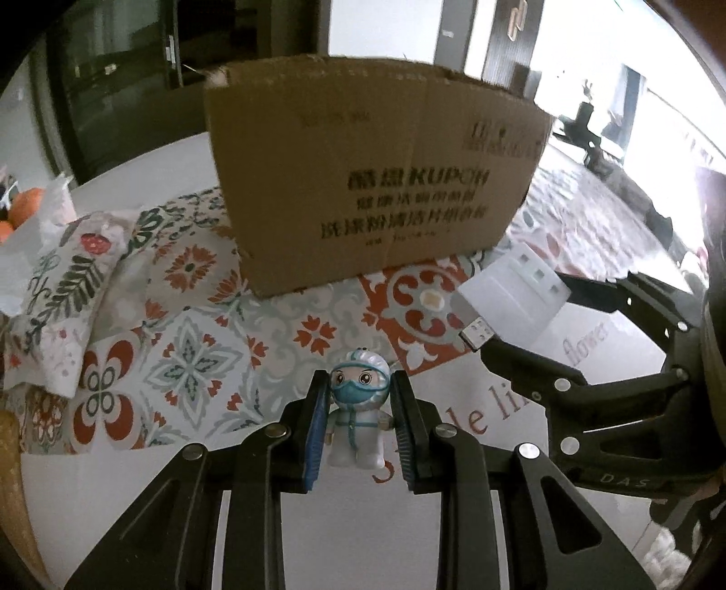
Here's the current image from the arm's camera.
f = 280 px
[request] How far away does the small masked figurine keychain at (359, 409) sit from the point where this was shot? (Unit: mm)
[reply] 104 mm.
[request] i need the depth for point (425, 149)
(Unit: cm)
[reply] 13.7 cm.
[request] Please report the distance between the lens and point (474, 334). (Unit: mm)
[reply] 122 mm.
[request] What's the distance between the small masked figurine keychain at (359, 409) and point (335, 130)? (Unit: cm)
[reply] 12.6 cm.
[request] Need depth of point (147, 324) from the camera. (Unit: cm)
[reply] 17.8 cm.
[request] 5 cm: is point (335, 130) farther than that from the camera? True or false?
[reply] True.
